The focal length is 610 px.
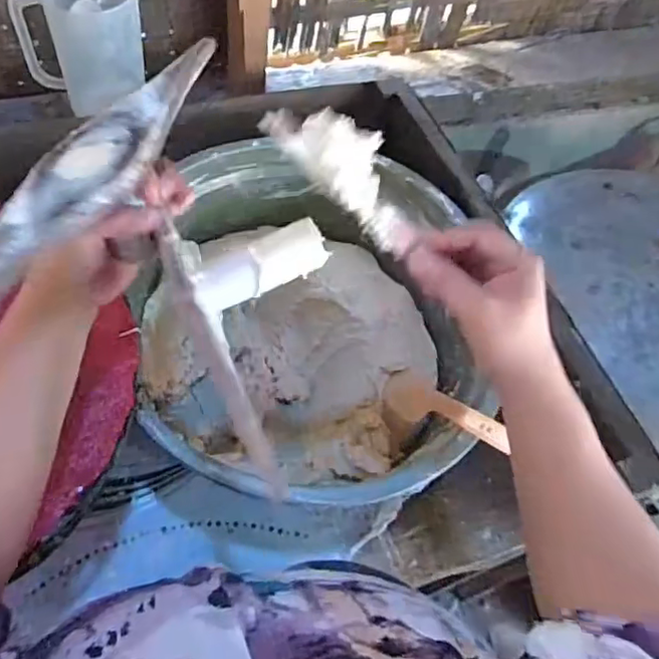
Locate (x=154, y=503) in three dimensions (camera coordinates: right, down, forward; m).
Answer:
(-0.188, 0.183, 0.653)

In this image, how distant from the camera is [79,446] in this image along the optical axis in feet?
1.50

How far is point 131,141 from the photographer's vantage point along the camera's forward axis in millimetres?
349

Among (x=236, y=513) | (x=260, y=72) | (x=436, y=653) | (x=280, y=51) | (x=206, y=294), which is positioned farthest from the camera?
(x=280, y=51)

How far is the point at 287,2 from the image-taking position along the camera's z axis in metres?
0.82

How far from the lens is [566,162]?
3.664 ft

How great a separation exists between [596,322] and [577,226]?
15.6 centimetres

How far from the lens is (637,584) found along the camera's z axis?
15.97 inches

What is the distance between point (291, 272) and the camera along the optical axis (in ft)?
1.26

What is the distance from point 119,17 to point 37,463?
1.741 feet

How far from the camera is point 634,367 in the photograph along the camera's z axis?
73.4 centimetres

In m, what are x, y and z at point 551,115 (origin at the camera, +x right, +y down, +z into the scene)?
(0.366, -0.362, 1.034)

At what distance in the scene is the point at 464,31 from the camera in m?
0.99

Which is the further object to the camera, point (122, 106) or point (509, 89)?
point (509, 89)

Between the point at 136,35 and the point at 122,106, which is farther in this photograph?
the point at 136,35

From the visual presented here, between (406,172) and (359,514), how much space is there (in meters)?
0.38

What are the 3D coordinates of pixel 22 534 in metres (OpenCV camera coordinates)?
(-0.192, 0.127, 0.375)

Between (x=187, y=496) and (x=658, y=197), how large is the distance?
71.8 centimetres

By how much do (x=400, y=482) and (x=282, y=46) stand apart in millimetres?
669

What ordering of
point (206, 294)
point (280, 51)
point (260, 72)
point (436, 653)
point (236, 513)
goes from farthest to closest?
point (280, 51) → point (260, 72) → point (236, 513) → point (206, 294) → point (436, 653)

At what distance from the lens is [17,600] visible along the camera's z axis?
580 millimetres

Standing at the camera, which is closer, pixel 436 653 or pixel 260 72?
pixel 436 653

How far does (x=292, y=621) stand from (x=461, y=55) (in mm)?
913
